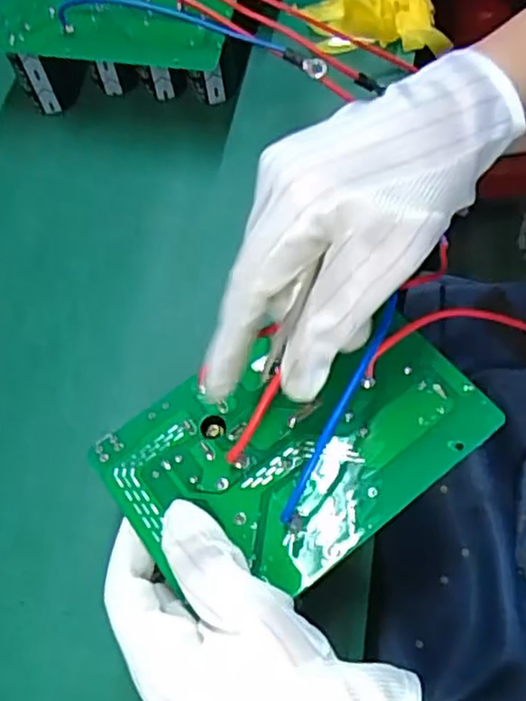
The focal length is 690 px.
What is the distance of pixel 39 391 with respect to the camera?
0.40 m

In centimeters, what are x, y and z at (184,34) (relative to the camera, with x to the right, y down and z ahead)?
(-5.0, -20.0, 43.5)

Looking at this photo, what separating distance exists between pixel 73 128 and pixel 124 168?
0.169ft

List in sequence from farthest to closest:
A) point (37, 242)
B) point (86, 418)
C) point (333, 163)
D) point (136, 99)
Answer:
point (136, 99) → point (37, 242) → point (86, 418) → point (333, 163)

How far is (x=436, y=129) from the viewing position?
0.26 metres

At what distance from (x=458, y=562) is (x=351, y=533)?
14.5 centimetres

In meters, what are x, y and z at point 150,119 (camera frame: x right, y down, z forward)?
(-0.079, -0.163, 0.485)

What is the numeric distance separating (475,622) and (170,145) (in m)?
0.36

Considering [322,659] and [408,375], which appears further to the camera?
[408,375]

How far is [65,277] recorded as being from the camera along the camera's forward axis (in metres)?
0.43

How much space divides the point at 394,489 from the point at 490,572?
14.3 centimetres

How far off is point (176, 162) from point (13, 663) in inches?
12.40

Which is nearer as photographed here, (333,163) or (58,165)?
(333,163)

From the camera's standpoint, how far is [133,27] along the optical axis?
440mm

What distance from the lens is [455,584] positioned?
0.40 meters

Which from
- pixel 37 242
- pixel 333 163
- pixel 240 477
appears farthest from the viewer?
pixel 37 242

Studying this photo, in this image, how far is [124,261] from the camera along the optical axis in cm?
43.3

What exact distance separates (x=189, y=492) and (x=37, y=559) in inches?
4.09

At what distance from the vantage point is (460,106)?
259mm

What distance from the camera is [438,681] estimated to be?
0.39 m

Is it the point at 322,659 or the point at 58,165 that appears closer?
the point at 322,659

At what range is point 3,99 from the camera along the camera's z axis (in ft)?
1.58

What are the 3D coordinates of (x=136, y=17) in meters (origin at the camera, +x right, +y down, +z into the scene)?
(-0.080, -0.213, 0.439)
